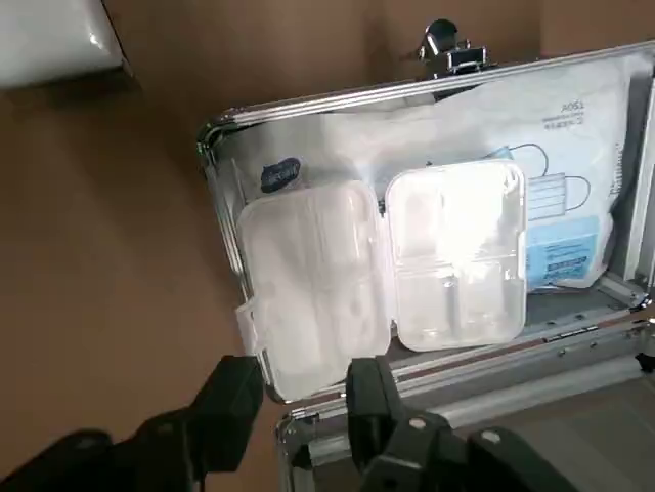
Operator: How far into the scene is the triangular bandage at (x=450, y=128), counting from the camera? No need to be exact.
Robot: Approx. 22 centimeters.
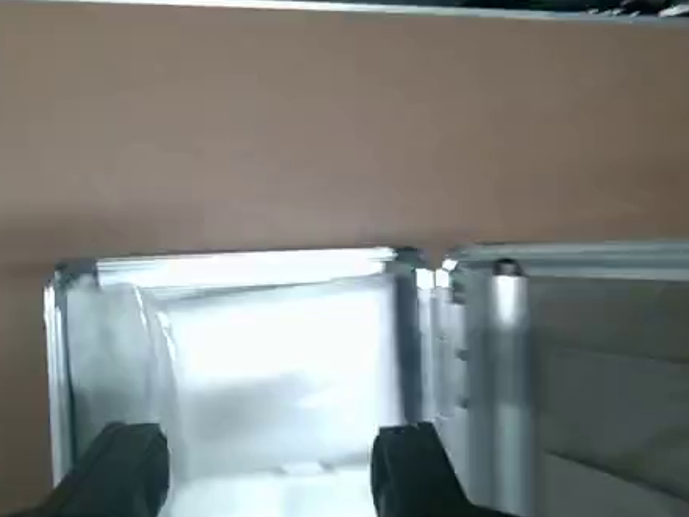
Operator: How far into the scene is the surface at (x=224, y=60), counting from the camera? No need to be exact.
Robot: Approx. 36 centimeters.
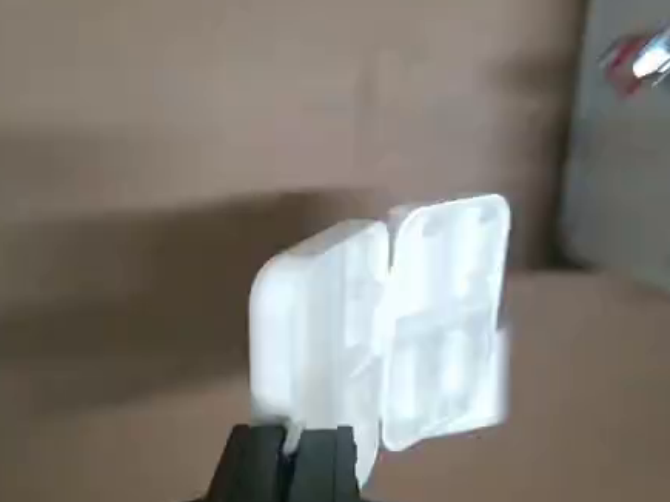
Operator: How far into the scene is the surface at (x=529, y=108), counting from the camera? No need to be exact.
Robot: Approx. 40 centimeters.
